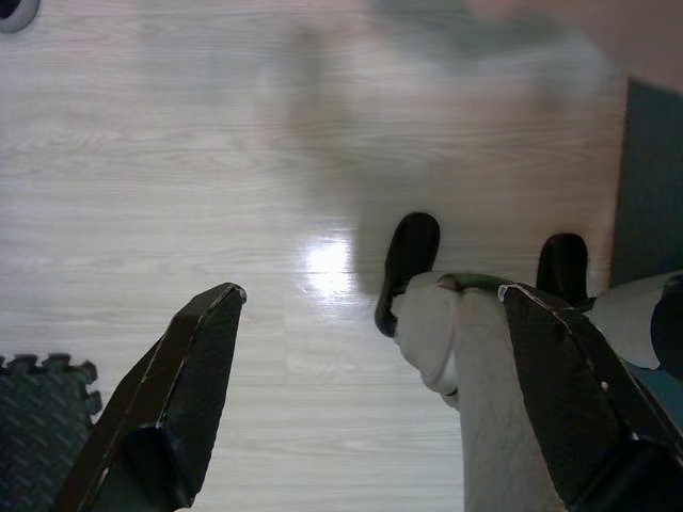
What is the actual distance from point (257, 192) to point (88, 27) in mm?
296

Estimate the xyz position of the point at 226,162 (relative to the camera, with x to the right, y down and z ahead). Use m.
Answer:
(-0.160, -0.125, 0.587)

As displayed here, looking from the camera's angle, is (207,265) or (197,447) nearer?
(197,447)

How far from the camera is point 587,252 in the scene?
2.030 ft

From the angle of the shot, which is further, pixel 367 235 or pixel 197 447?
pixel 367 235

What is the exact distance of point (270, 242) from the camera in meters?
0.61

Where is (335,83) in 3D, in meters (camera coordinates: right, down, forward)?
(-0.012, -0.226, 0.572)

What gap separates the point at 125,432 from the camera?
64 millimetres

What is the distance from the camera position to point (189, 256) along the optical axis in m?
0.61

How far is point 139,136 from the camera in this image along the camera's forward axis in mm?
578

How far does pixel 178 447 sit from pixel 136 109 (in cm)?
60.2

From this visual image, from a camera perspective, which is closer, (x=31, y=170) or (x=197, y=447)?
(x=197, y=447)

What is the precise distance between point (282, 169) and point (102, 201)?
0.822 ft

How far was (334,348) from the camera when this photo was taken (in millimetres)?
648

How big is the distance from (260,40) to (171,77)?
0.415ft

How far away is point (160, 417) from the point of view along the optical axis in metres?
0.07

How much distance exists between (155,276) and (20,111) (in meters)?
0.28

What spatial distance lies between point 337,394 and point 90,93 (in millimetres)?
541

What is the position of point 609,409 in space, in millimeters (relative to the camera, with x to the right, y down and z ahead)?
(43, 25, 70)

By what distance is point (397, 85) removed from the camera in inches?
22.66

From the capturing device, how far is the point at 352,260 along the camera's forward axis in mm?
625
